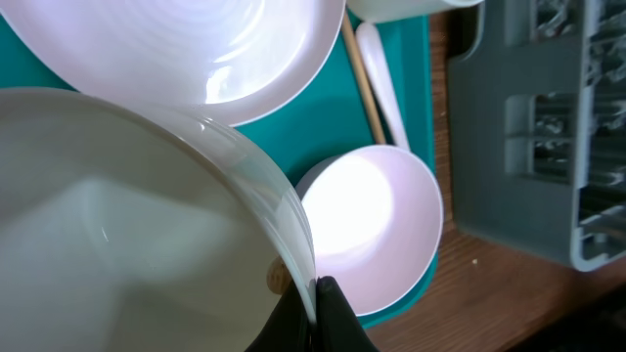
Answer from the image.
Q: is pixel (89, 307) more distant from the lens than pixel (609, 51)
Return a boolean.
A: False
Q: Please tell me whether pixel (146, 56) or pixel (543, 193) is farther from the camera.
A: pixel (543, 193)
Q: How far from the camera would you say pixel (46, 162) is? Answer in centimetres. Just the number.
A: 10.7
